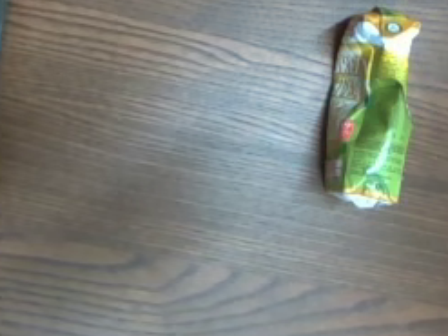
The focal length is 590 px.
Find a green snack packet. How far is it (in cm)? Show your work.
Location: (369, 117)
Edges: (361, 205), (379, 8)
Size in pixels = √((379 - 361)² + (205 - 8)²) = 198 px
Real size ≈ 13.5 cm
Depth = focal length × real size / size in pixels = 590 × 13.5 / 198 = 40.2 cm
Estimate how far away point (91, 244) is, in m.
0.411
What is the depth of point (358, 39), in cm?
41.1
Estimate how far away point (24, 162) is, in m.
0.410
